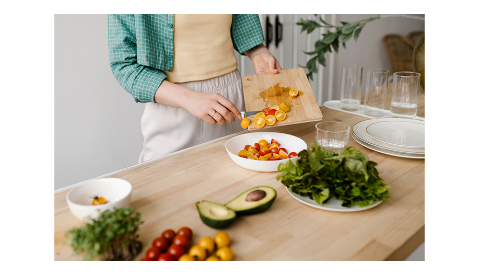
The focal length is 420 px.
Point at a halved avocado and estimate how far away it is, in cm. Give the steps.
Pixel: (253, 201)
Endpoints: (230, 208), (276, 193)
Size in the image = √((276 - 230)² + (208 - 193)²) = 48 px
Real size ≈ 9.7 cm
Depth = focal length · real size / size in the image = 420 · 9.7 / 48 = 84.9 cm
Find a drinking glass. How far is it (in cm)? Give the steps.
Pixel: (375, 92)
Endpoints: (373, 116), (378, 68)
Size in the image = √((378 - 373)² + (116 - 68)²) = 48 px
Real size ≈ 15.9 cm
Depth = focal length · real size / size in the image = 420 · 15.9 / 48 = 139.1 cm
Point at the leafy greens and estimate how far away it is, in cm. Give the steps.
Pixel: (335, 176)
Endpoints: (278, 168), (389, 185)
Size in the image = √((389 - 278)² + (185 - 168)²) = 112 px
Real size ≈ 22.3 cm
Depth = focal length · real size / size in the image = 420 · 22.3 / 112 = 83.6 cm
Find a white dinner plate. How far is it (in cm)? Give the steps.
Pixel: (329, 204)
Endpoints: (288, 192), (377, 205)
Size in the image = √((377 - 288)² + (205 - 192)²) = 90 px
Real size ≈ 18.3 cm
Depth = focal length · real size / size in the image = 420 · 18.3 / 90 = 85.4 cm
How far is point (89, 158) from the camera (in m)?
2.060
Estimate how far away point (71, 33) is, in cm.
183.8
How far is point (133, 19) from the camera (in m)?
1.222
